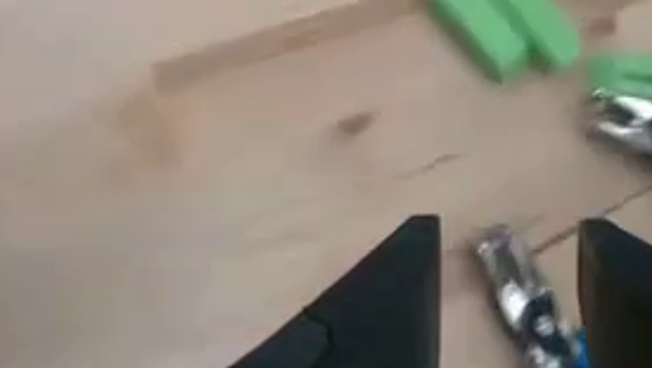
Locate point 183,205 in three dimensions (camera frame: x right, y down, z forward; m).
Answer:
(-0.049, 0.007, 0.286)

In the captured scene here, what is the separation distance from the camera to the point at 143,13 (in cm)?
28.8

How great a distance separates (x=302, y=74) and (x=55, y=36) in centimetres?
8.9

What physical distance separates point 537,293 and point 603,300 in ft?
0.78

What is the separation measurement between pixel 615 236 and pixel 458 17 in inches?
9.50

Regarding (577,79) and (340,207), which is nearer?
(340,207)

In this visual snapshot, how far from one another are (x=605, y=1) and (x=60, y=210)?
0.27 meters

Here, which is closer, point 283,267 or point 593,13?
point 283,267

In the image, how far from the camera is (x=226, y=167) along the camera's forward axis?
29.3cm

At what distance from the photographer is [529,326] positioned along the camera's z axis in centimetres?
31.6

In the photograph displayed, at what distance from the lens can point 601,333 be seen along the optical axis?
3.63 inches

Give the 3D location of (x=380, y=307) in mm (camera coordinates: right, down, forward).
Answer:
(6, 12, 78)

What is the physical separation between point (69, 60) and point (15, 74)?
1.8 centimetres

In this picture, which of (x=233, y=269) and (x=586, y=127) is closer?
(x=233, y=269)

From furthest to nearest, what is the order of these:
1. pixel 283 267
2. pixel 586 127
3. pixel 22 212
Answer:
pixel 586 127
pixel 283 267
pixel 22 212

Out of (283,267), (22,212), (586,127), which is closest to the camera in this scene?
(22,212)

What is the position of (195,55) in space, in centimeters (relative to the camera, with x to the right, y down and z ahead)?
(-4.7, -4.8, 29.3)

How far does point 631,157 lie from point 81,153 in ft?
0.81

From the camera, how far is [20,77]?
272 mm

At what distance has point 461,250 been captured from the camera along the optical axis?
322 mm

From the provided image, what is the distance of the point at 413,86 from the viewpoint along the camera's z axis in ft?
1.06

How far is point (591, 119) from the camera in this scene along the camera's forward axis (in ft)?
1.15

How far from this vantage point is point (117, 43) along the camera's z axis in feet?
0.93
